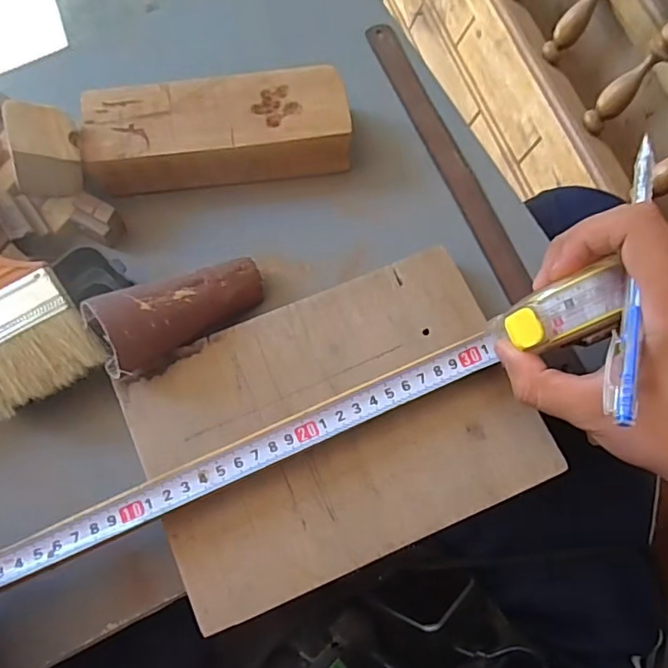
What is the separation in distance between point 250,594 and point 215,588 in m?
0.019

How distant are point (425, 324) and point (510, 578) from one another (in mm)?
195

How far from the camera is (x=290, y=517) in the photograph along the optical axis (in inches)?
11.00

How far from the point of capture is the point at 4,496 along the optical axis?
35.6 centimetres

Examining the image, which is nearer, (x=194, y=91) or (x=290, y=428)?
(x=290, y=428)

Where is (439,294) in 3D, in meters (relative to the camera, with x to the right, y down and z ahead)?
(0.066, -0.021, 0.330)

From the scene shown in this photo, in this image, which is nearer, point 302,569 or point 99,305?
point 302,569

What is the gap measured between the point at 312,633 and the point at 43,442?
0.220 metres

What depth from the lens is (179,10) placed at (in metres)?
1.228

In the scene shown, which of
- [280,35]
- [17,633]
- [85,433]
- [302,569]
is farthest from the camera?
[280,35]

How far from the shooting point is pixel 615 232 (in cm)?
22.9

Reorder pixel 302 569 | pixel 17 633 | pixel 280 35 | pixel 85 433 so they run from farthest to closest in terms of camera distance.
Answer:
1. pixel 280 35
2. pixel 85 433
3. pixel 17 633
4. pixel 302 569

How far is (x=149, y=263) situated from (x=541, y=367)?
0.822 ft

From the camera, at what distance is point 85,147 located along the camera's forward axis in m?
0.371

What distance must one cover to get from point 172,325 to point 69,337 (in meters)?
0.060

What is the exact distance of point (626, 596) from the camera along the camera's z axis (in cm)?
36.5

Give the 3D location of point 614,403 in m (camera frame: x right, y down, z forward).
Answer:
(0.123, 0.031, 0.221)

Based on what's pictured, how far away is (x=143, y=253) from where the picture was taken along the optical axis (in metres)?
0.368

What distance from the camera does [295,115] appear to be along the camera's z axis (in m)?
0.375

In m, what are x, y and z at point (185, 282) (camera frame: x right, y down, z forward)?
(-0.085, -0.026, 0.327)

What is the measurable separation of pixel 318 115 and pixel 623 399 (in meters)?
0.261

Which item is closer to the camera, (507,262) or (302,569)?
(302,569)

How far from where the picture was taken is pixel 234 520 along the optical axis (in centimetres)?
28.2
